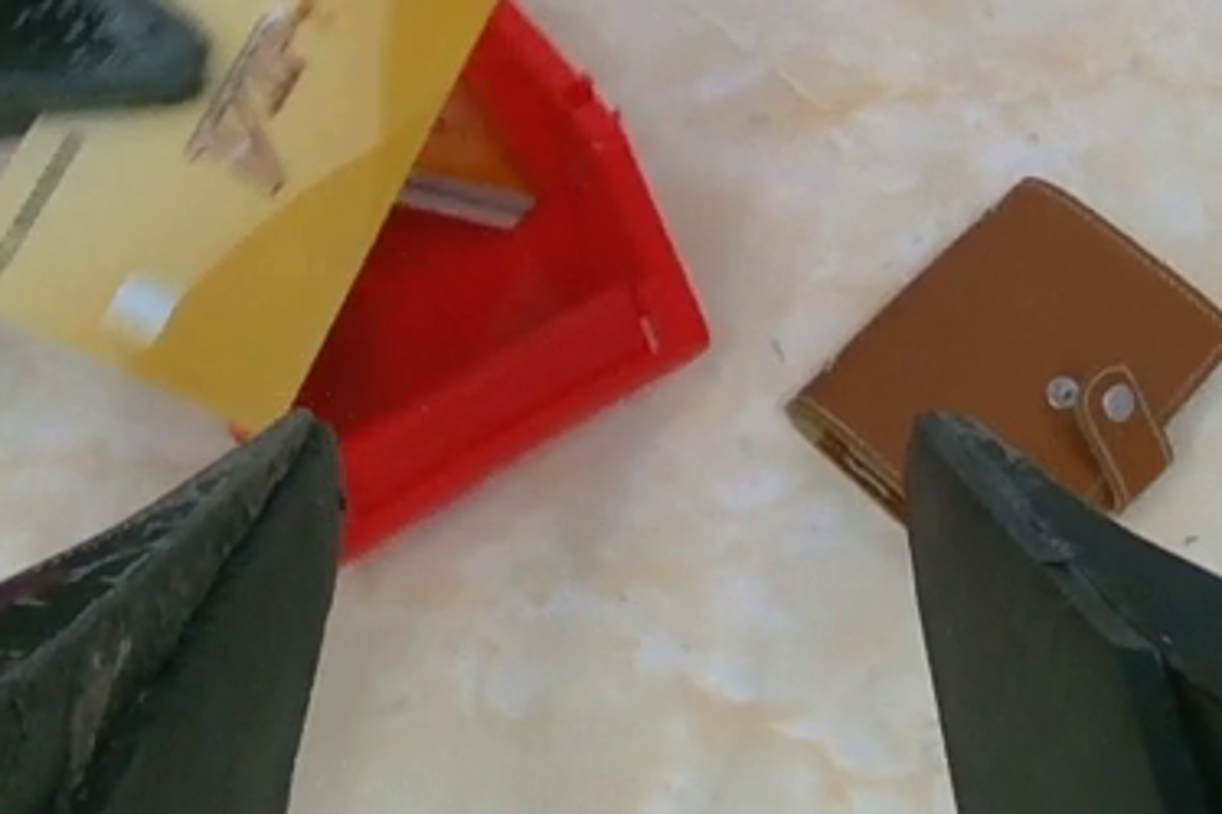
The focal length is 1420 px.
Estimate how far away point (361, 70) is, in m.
0.229
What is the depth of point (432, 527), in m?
0.391
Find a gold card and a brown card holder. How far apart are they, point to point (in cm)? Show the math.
Gold card: pixel (181, 220), depth: about 21.5 cm
Brown card holder: pixel (1047, 335), depth: about 39.3 cm
Gap across the image: about 18.2 cm
Depth gap = 39.3 - 21.5 = 17.8 cm
Straight-line distance = sqrt(gap across the image^2 + depth gap^2) = sqrt(18.2^2 + 17.8^2) = 25.5 cm
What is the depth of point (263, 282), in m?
0.216
